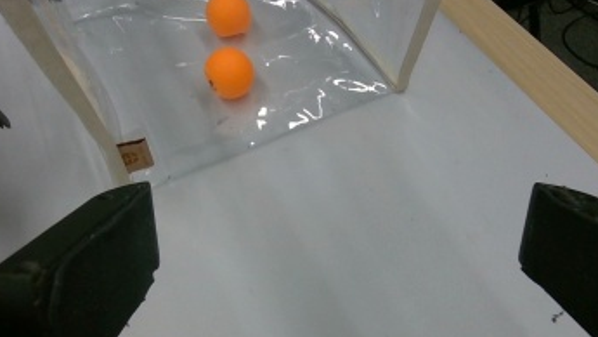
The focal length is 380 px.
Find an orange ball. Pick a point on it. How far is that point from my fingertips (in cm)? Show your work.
Where the fingertips would meet: at (336, 193), depth ~ 11.2 cm
Orange ball: at (229, 11), depth ~ 33.3 cm
Forward = object depth - fingertip depth = 33.3 - 11.2 = 22.1 cm
Right of the fingertips ~ -7.7 cm
Down from the fingertips ~ -14.8 cm
Distance = sqrt(forward**2 + right**2 + down**2) = sqrt(22.1**2 + (-7.7)**2 + (-14.8)**2) = 27.7 cm
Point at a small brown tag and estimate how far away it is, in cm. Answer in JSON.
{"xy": [134, 150], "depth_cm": 23.2}
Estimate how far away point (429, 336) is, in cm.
23.6
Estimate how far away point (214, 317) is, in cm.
23.4
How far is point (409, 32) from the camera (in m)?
0.380
